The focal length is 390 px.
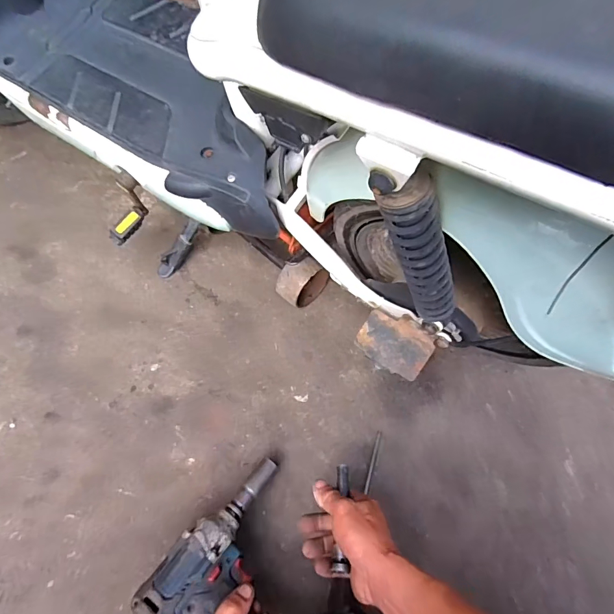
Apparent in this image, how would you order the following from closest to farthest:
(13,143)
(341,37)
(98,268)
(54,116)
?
(341,37)
(54,116)
(98,268)
(13,143)

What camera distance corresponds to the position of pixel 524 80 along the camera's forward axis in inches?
6.56

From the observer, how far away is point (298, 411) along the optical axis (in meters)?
0.61

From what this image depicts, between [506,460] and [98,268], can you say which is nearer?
[506,460]

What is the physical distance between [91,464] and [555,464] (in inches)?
26.78

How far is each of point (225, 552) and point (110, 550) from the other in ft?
0.57

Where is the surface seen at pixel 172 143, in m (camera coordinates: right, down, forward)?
(-0.166, -0.203, 0.489)

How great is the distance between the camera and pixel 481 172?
0.20 m

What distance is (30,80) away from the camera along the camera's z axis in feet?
1.85

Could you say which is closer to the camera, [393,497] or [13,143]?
[393,497]

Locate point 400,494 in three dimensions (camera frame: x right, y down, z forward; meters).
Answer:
(0.134, 0.269, 0.563)

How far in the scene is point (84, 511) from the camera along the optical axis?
530 mm

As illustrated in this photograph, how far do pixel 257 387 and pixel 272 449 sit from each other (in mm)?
99

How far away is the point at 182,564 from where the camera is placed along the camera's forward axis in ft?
1.42

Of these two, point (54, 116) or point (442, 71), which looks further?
point (54, 116)

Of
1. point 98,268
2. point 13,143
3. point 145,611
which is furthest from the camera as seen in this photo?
point 13,143

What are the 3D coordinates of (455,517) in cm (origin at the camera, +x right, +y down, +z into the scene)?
(20.7, 29.2, 54.6)

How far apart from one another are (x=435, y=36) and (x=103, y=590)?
0.64 meters

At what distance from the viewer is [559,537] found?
534 mm

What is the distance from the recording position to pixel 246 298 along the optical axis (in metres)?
0.73

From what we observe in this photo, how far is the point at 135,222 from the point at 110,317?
0.18m

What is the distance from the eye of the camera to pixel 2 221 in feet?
2.63

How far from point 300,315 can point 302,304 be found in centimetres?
2.2
